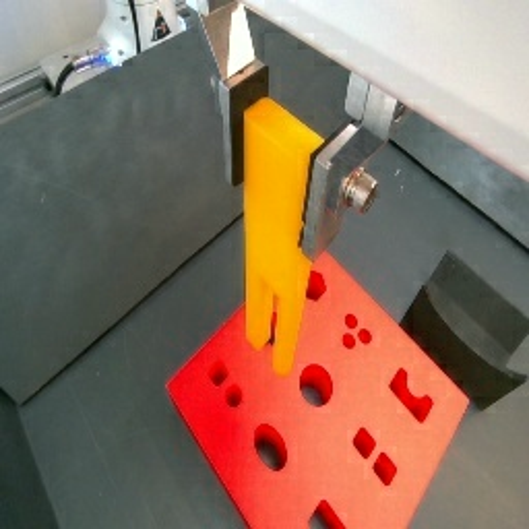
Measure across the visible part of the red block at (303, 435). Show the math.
Physical span ≈ 23.4 cm
Opposite edges: (234, 502), (408, 337)
Apparent span = √((408 − 234)² + (502 − 337)²) = 240 px
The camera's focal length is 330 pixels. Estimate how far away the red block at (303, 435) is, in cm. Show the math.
Depth = focal length × physical span ÷ apparent span = 330 × 23.4 ÷ 240 = 32.2 cm
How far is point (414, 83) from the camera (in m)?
0.069
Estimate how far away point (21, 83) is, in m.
0.657
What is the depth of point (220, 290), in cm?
45.3
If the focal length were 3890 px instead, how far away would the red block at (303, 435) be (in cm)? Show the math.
Depth = focal length × physical span ÷ apparent span = 3890 × 23.4 ÷ 240 = 379.3 cm
